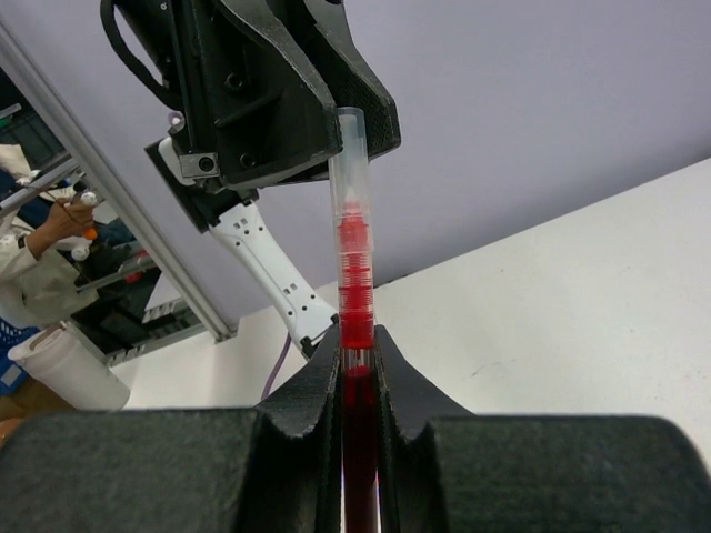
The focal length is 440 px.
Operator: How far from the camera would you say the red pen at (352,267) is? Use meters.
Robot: 0.108 m
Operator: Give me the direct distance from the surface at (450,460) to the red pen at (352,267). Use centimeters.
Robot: 7.3 cm
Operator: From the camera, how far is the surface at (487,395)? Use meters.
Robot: 0.567 m
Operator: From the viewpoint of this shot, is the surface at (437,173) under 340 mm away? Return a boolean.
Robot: False
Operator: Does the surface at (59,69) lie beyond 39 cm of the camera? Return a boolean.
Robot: True
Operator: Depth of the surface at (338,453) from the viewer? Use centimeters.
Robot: 11.0 cm
